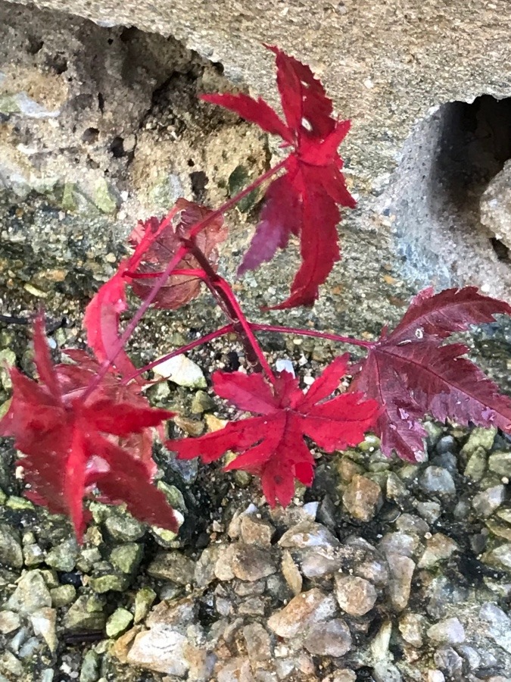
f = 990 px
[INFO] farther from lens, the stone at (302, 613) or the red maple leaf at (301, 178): The stone.
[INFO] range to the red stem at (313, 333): 21.8 centimeters.
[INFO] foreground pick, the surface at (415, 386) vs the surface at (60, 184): The surface at (415, 386).
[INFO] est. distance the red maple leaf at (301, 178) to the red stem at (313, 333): 4.9 centimeters.
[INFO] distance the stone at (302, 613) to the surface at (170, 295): 7.8 centimeters.
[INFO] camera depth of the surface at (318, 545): 23.4 centimeters.
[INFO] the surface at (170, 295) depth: 21.5 centimeters.
